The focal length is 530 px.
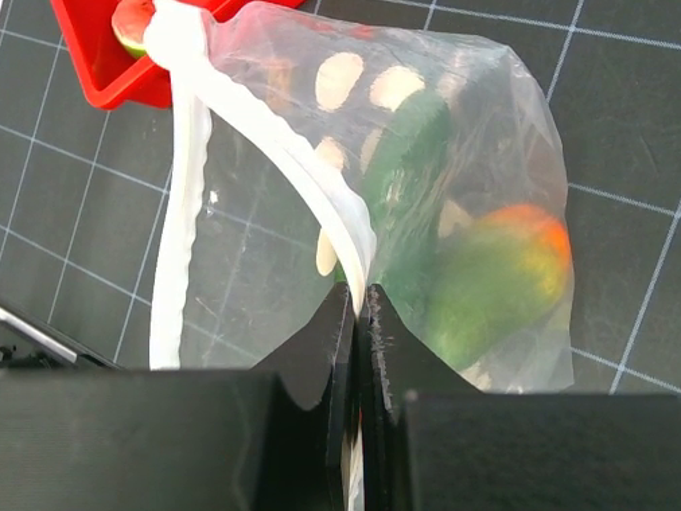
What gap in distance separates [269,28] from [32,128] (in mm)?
539

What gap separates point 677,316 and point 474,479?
1.215 ft

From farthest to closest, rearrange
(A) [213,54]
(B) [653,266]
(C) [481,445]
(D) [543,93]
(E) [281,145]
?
(D) [543,93]
(B) [653,266]
(A) [213,54]
(E) [281,145]
(C) [481,445]

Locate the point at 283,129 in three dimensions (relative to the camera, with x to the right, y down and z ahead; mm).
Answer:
(-15, -33, 136)

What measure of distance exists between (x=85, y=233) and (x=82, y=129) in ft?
0.365

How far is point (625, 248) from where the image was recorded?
34.6cm

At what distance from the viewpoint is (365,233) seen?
0.416 feet

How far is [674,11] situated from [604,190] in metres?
0.128

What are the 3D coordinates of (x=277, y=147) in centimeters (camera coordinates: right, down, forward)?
(-1.5, -2.7, 13.0)

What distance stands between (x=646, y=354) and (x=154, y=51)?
0.343m

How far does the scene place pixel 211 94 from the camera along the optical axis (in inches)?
5.58

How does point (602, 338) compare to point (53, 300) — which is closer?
point (602, 338)

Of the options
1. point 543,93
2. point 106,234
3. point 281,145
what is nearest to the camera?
point 281,145

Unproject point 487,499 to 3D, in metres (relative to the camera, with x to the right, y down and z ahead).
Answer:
(0.008, 0.014, 0.030)

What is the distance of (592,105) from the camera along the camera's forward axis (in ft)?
1.162

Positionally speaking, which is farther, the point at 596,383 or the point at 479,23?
the point at 479,23

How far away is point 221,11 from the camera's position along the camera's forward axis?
397mm

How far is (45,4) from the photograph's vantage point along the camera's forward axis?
0.597 meters

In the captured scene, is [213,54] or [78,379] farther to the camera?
[213,54]

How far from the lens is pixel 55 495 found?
3.0 cm

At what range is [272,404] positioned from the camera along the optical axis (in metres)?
0.036

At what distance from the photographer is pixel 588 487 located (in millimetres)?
30

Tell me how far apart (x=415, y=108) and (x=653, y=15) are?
250 mm
